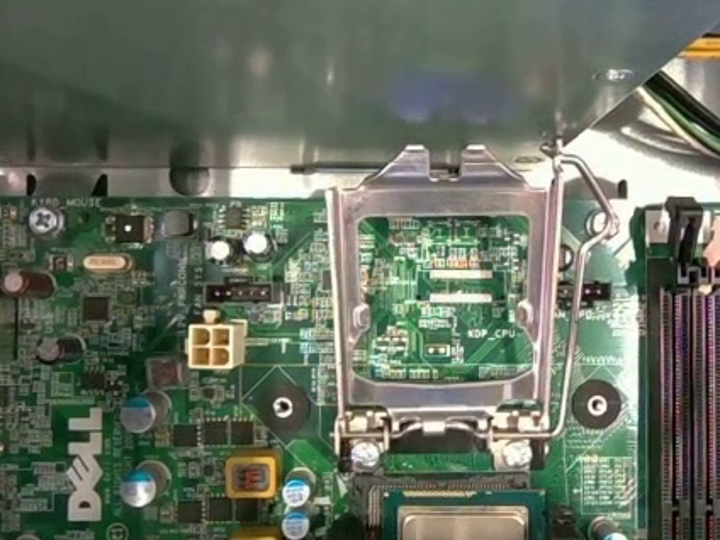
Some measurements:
Compute the depth of the surface at 376,179 in camera coordinates. In millimeters, please. Digits only.
Answer:
137
I want the one farther from the camera, the surface at 0,68 or the surface at 695,535.
Answer:
surface at 695,535
More than 280 millimetres between the camera and the surface at 386,365? (yes/no)
Answer:
No.
distance from camera to the surface at 201,24? In millimeters, please. Digits only.
Answer:
80
How much farther off is the surface at 593,165 than the surface at 112,19? In millimeters, please. Digits only.
Answer:
89
What's the 3D distance the surface at 0,68 to the surface at 112,19? In millimeters, please. Digits only.
Answer:
29
